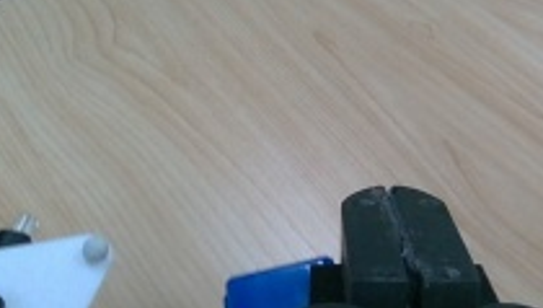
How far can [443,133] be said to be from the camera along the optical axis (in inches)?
12.13

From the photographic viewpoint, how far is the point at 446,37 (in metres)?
0.36

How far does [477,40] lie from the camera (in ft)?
1.16

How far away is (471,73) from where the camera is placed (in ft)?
1.10

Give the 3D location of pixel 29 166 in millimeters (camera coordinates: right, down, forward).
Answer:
(-129, 8, 322)

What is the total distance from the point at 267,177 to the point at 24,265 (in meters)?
0.18

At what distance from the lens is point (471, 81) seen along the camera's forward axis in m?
0.33

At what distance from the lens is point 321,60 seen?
35.3 centimetres

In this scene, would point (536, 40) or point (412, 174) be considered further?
point (536, 40)

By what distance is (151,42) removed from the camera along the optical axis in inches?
14.92

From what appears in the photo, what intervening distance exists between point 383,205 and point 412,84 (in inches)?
9.88

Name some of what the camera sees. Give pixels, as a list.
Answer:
- lid (280,286)

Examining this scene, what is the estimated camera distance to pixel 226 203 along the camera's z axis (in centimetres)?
29.2

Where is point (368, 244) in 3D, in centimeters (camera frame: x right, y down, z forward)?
(1.5, 1.4, 8.5)

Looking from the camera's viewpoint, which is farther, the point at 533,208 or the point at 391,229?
the point at 533,208

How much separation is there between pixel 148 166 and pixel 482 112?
189mm

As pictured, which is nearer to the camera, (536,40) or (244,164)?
(244,164)
